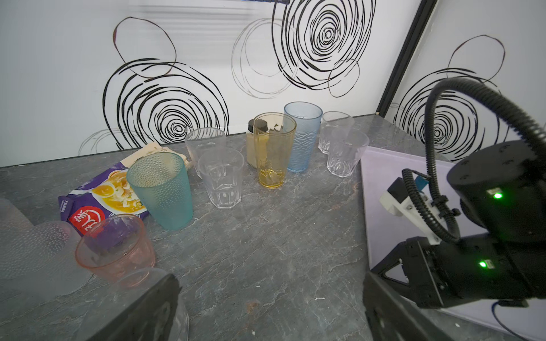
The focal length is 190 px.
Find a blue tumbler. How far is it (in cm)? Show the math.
Pixel: (165, 165)
Endpoints: (150, 154), (172, 229)
Size in the image = √((172 - 150)² + (229 - 154)²) = 78 px
Physical size ≈ 12.6 cm
Depth = focal length × physical size / size in the image = 190 × 12.6 / 78 = 30.7 cm
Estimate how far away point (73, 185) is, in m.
0.411
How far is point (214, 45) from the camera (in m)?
0.483
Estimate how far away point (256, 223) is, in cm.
36.6
